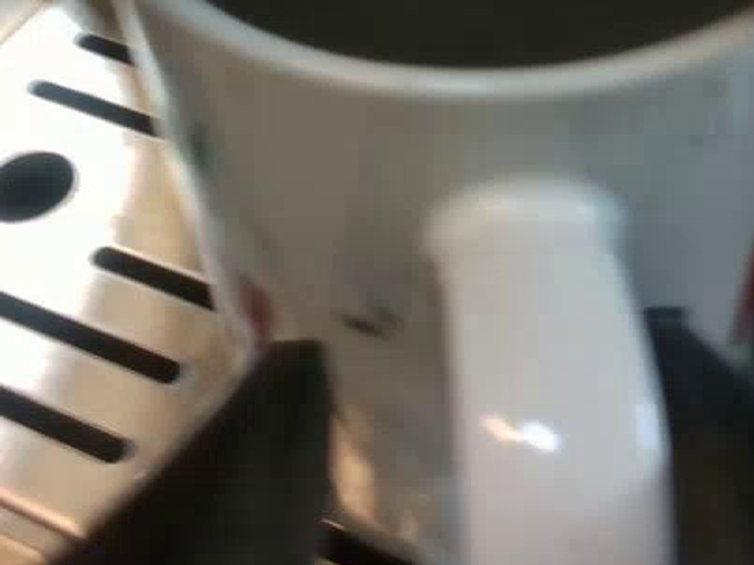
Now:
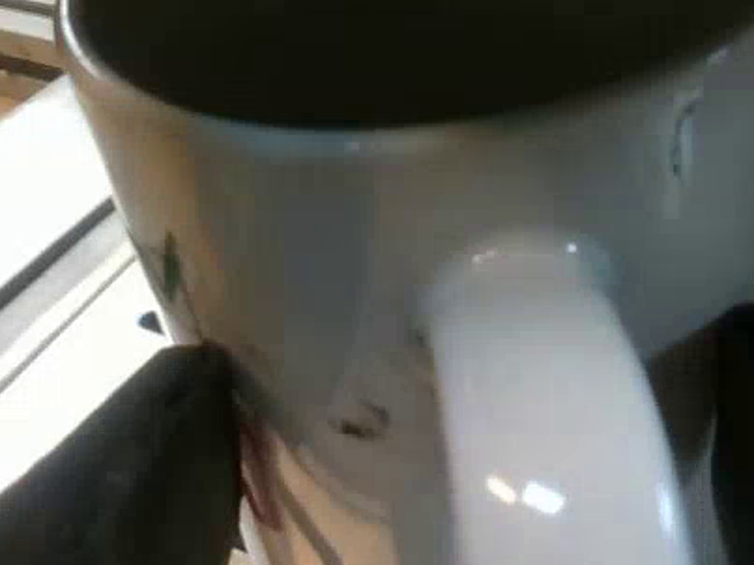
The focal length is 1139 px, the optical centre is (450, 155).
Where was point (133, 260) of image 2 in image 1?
[16, 36]
